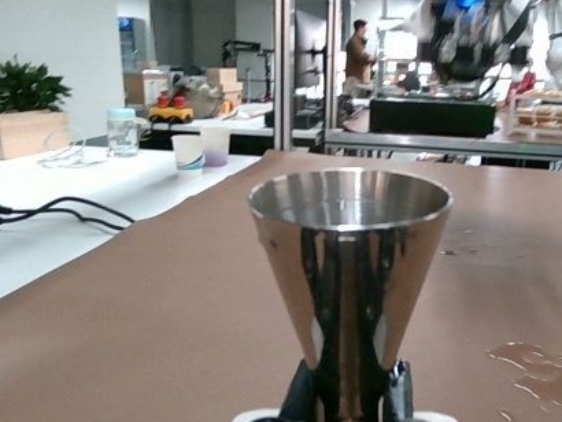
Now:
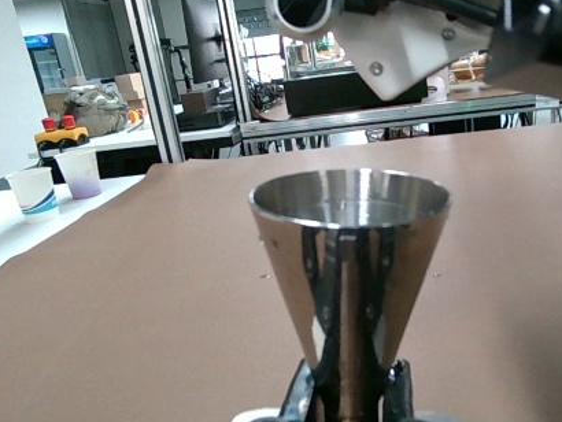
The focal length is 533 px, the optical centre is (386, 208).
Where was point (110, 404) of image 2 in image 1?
hidden
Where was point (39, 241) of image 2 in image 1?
[199, 191]
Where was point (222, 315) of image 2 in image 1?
hidden
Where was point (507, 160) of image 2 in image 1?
out of view
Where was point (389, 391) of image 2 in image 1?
on the gripper
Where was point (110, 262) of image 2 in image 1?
hidden
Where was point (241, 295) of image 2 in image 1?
hidden
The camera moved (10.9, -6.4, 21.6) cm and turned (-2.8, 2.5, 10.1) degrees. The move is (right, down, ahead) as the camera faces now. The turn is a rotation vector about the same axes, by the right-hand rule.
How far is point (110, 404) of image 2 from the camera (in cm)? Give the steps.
In image 1: hidden, so can't triangulate
Depth ≈ 36.9 cm
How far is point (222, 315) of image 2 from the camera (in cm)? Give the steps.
In image 1: hidden, so can't triangulate
Depth ≈ 48.1 cm
